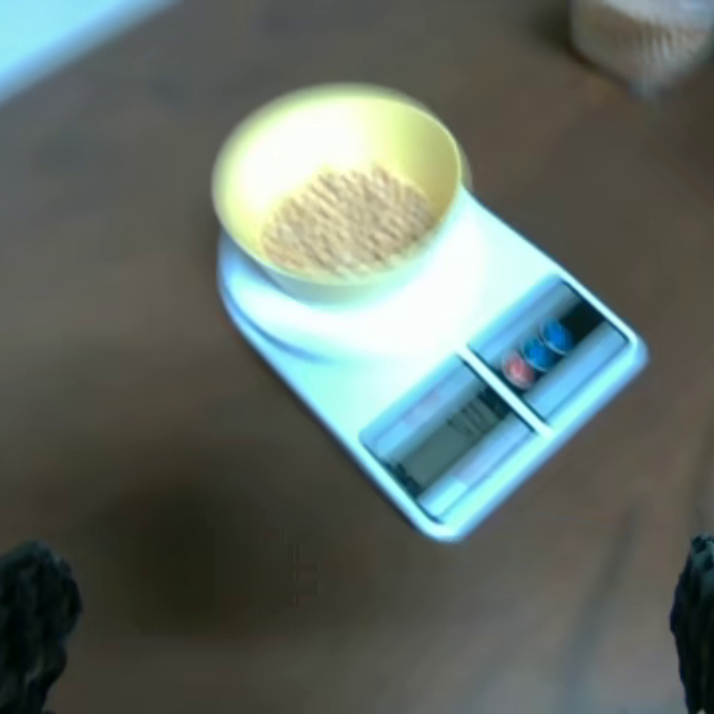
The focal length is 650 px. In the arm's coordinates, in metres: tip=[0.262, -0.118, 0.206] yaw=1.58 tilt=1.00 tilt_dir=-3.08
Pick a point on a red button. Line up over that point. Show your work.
Red button: pixel (518, 369)
Going straight down, the gripper lands at: (414, 686)
Offset right in the picture ≈ 0.056 m
Offset up in the picture ≈ 0.141 m
Picture right, in the arm's axes = (cos(yaw), sin(yaw)) = (cos(1.58), sin(1.58)) = (-0.009, 1.000)
Picture up, in the arm's axes = (-sin(yaw), cos(yaw)) = (-1.000, -0.009)
Move = offset right × picture right + offset up × picture up = 0.056 × (-0.009, 1.000) + 0.141 × (-1.000, -0.009) = (-0.142, 0.055) m
Target = tip + move = (0.262, -0.118) + (-0.142, 0.055) = (0.120, -0.063) m
Distance to move = √((-0.142)² + 0.055²) = 0.152 m
Lined up already (within 0.02 m)? 0.152 ≥ 0.02, so no
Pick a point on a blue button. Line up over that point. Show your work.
Blue button: pixel (558, 338)
Going straight down, the gripper lands at: (414, 686)
Offset right in the picture ≈ 0.077 m
Offset up in the picture ≈ 0.159 m
Picture right, in the arm's axes = (cos(yaw), sin(yaw)) = (cos(1.58), sin(1.58)) = (-0.009, 1.000)
Picture up, in the arm's axes = (-sin(yaw), cos(yaw)) = (-1.000, -0.009)
Move = offset right × picture right + offset up × picture up = 0.077 × (-0.009, 1.000) + 0.159 × (-1.000, -0.009) = (-0.160, 0.076) m
Target = tip + move = (0.262, -0.118) + (-0.160, 0.076) = (0.102, -0.042) m
Distance to move = √((-0.160)² + 0.076²) = 0.177 m
Lined up already (within 0.02 m)? 0.177 ≥ 0.02, so no
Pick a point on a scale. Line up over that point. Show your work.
Scale: pixel (451, 373)
Going straight down, the gripper lands at: (414, 686)
Offset right in the picture ≈ 0.022 m
Offset up in the picture ≈ 0.139 m
Picture right, in the arm's axes = (cos(yaw), sin(yaw)) = (cos(1.58), sin(1.58)) = (-0.009, 1.000)
Picture up, in the arm's axes = (-sin(yaw), cos(yaw)) = (-1.000, -0.009)
Move = offset right × picture right + offset up × picture up = 0.022 × (-0.009, 1.000) + 0.139 × (-1.000, -0.009) = (-0.139, 0.021) m
Target = tip + move = (0.262, -0.118) + (-0.139, 0.021) = (0.123, -0.097) m
Distance to move = √((-0.139)² + 0.021²) = 0.141 m
Lined up already (within 0.02 m)? 0.141 ≥ 0.02, so no
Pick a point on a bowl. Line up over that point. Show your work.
Bowl: pixel (338, 127)
Going straight down, the gripper lands at: (414, 686)
Offset right in the picture ≈ -0.034 m
Offset up in the picture ≈ 0.262 m
Picture right, in the arm's axes = (cos(yaw), sin(yaw)) = (cos(1.58), sin(1.58)) = (-0.009, 1.000)
Picture up, in the arm's axes = (-sin(yaw), cos(yaw)) = (-1.000, -0.009)
Move = offset right × picture right + offset up × picture up = -0.034 × (-0.009, 1.000) + 0.262 × (-1.000, -0.009) = (-0.262, -0.036) m
Target = tip + move = (0.262, -0.118) + (-0.262, -0.036) = (0.000, -0.154) m
Distance to move = √((-0.262)² + (-0.036)²) = 0.264 m
Lined up already (within 0.02 m)? 0.264 ≥ 0.02, so no
